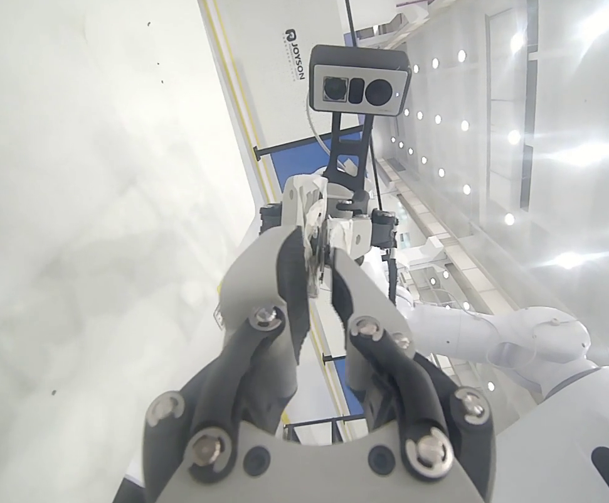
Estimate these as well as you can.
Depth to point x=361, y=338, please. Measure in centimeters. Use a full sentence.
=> The camera is separated from point x=361, y=338 by 9 centimeters.
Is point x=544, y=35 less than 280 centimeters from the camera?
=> no
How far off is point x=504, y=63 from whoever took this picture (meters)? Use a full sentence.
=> In camera coordinates, point x=504, y=63 has a depth of 4.25 meters.
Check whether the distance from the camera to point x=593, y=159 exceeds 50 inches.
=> yes
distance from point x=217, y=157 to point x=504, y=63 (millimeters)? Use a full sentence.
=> distance from point x=217, y=157 to point x=504, y=63 is roughly 5634 millimeters
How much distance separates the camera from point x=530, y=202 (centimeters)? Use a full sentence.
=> The z-distance from the camera to point x=530, y=202 is 444 centimeters.
